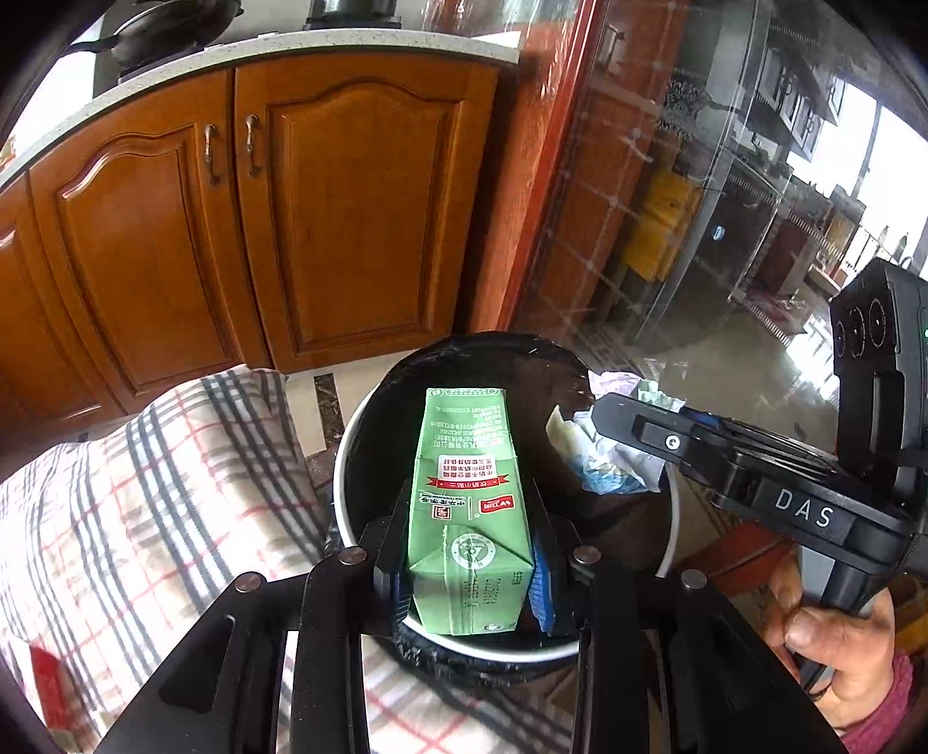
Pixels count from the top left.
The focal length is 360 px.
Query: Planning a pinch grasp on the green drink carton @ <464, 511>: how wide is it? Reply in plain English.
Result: From the image, the width of the green drink carton @ <464, 511> is estimated at 3.2 centimetres.
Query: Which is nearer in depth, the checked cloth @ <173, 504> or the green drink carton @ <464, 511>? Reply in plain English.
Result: Of the two, the checked cloth @ <173, 504> and the green drink carton @ <464, 511>, the one nearest the camera is the green drink carton.
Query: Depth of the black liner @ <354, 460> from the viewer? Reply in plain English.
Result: The black liner @ <354, 460> has a depth from the camera of 16.6 centimetres.
